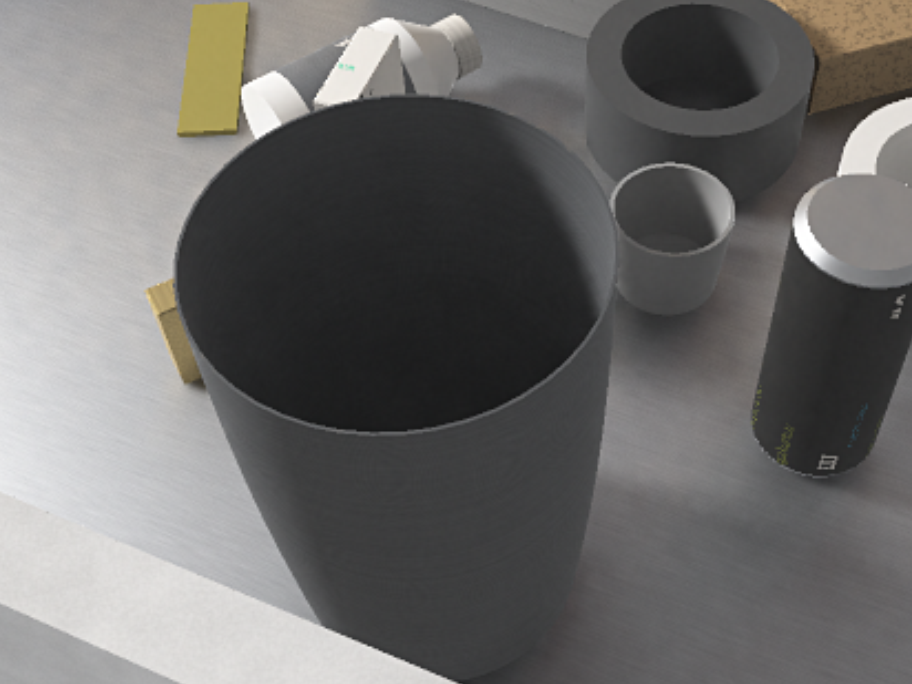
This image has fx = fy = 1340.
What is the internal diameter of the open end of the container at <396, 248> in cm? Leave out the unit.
13
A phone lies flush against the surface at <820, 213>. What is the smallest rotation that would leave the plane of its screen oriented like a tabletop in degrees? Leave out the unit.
1
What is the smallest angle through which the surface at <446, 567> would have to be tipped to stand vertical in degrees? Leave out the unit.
2
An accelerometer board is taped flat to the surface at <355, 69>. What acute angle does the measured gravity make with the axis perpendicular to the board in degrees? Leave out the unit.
0
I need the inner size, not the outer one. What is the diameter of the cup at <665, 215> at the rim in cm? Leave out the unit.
5
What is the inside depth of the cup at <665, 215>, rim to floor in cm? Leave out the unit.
4
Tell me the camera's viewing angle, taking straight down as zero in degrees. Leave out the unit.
37
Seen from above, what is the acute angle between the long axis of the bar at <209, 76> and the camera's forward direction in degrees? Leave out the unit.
3
